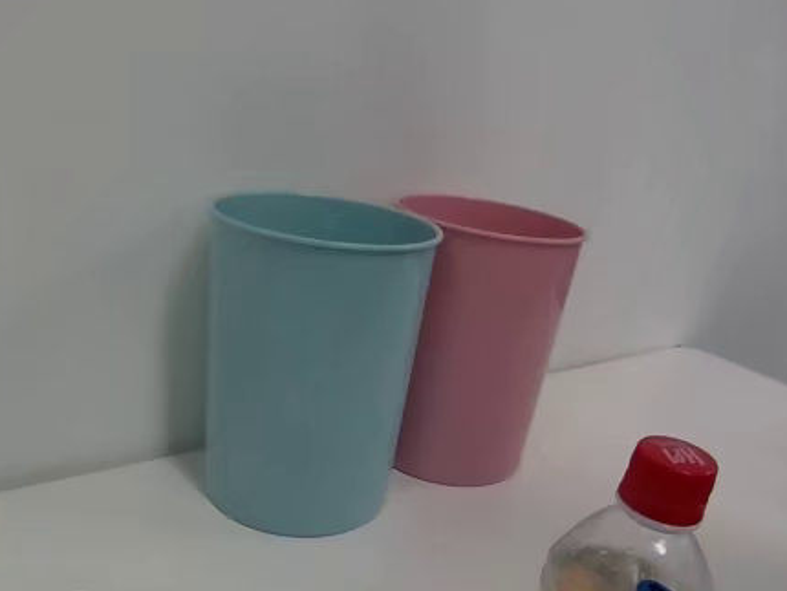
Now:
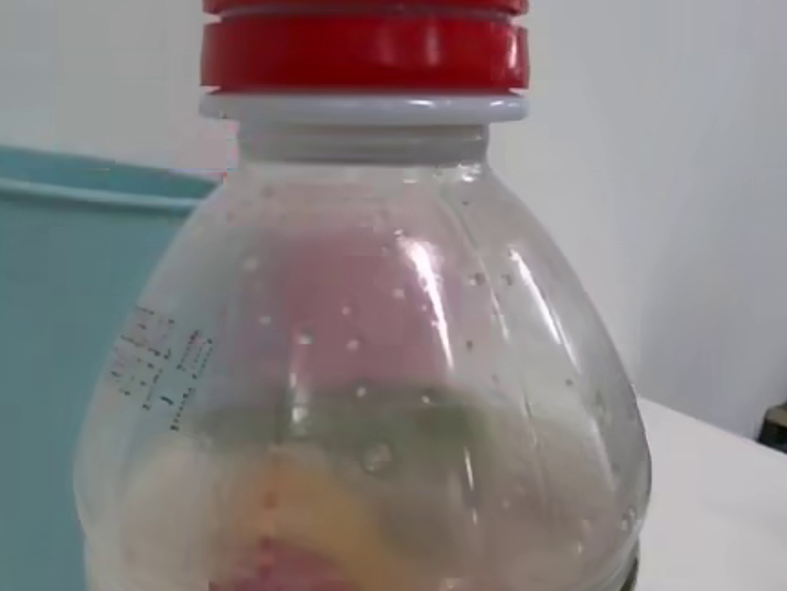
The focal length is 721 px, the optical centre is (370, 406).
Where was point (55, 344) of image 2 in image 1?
[338, 329]
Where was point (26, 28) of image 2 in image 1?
[284, 116]
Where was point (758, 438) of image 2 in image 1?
out of view
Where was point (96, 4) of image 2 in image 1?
[324, 94]
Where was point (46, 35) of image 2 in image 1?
[295, 119]
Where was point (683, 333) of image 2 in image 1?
[750, 297]
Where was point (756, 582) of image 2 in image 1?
[783, 497]
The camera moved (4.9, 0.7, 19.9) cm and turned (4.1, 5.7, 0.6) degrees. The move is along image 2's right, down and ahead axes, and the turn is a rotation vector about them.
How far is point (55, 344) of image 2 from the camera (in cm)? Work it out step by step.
Match in image 1: (338, 329)
Lens distortion: small
Corrected for the turn = (338, 329) rotated by (-4.1, -5.7, -0.6) degrees = (265, 381)
Shift in x = 265 - 55 = 210 px
Pixels from centre = 265 - 370 = -105 px
Depth = (focal length · move right - pixels from centre · move ahead) / shift = (721 · 4.9 - (-105) · 19.9) / 210 = (3532.9 - (-2089.5)) / 210 = 5622.4 / 210 = 26.8 cm
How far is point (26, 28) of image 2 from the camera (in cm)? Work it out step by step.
Match in image 1: (284, 116)
Lens distortion: small
Corrected for the turn = (284, 116) rotated by (-4.1, -5.7, -0.6) degrees = (211, 171)
Shift in x = 211 - 26 = 185 px
Pixels from centre = 211 - 370 = -159 px
Depth = (focal length · move right - pixels from centre · move ahead) / shift = (721 · 4.9 - (-159) · 19.9) / 185 = (3532.9 - (-3164.1)) / 185 = 6697 / 185 = 36.2 cm
